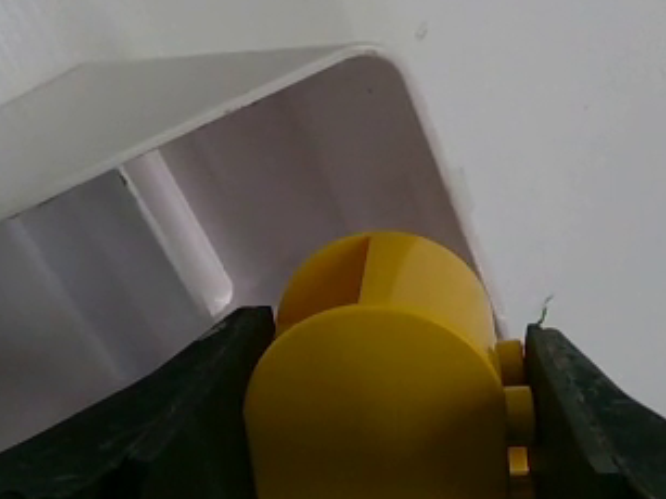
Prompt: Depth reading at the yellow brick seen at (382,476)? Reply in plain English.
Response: The depth of the yellow brick seen at (382,476) is 119 millimetres.

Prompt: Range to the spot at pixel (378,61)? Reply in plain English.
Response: The spot at pixel (378,61) sits 152 millimetres from the camera.

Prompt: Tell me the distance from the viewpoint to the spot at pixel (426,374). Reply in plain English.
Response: From the lens, the spot at pixel (426,374) is about 116 millimetres away.

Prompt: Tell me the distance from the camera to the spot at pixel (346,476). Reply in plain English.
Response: In this image, the depth of the spot at pixel (346,476) is roughly 120 millimetres.

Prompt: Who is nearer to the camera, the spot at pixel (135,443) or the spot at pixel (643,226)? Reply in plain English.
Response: Of the spot at pixel (135,443) and the spot at pixel (643,226), nearest the camera position is the spot at pixel (135,443).

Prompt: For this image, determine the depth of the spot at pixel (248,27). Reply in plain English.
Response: The distance from the camera to the spot at pixel (248,27) is 282 millimetres.

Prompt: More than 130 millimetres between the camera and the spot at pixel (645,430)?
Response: No

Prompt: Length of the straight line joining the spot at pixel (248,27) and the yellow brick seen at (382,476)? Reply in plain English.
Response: distance from the spot at pixel (248,27) to the yellow brick seen at (382,476) is roughly 196 millimetres

